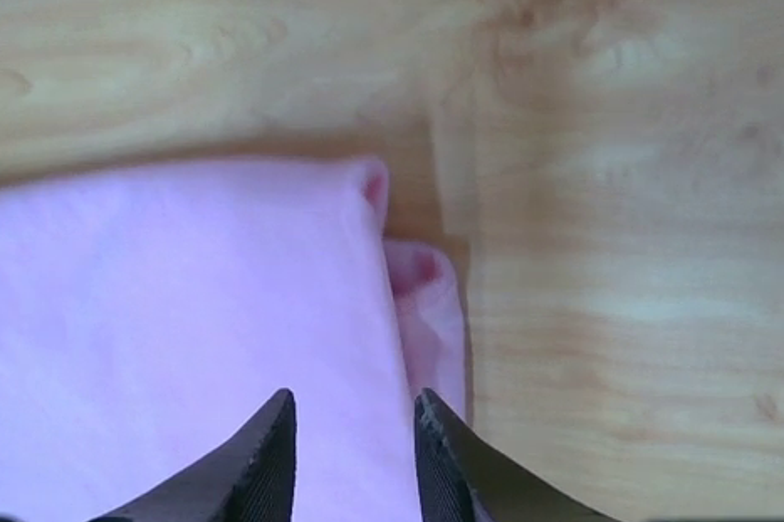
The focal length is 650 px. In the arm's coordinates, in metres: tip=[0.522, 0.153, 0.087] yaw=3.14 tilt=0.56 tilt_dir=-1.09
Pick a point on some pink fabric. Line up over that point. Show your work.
Pink fabric: at (56, 339)
Where the gripper would land: (398, 334)
Error right in the image ≈ -0.122 m
Error up in the image ≈ -0.016 m
Image right, in the arm's axes = (cos(yaw), sin(yaw)) = (cos(3.14), sin(3.14)) = (-1.000, 0.002)
Image up, in the arm's axes = (-sin(yaw), cos(yaw)) = (-0.002, -1.000)
Move = error right × image right + error up × image up = -0.122 × (-1.000, 0.002) + (-0.016) × (-0.002, -1.000) = (0.122, 0.016) m
New position = tip + move = (0.522, 0.153) + (0.122, 0.016) = (0.644, 0.169) m
Length of the move = √(0.122² + 0.016²) = 0.123 m
Lined up to begin with (within 0.02 m)? 0.123 ≥ 0.02, so no
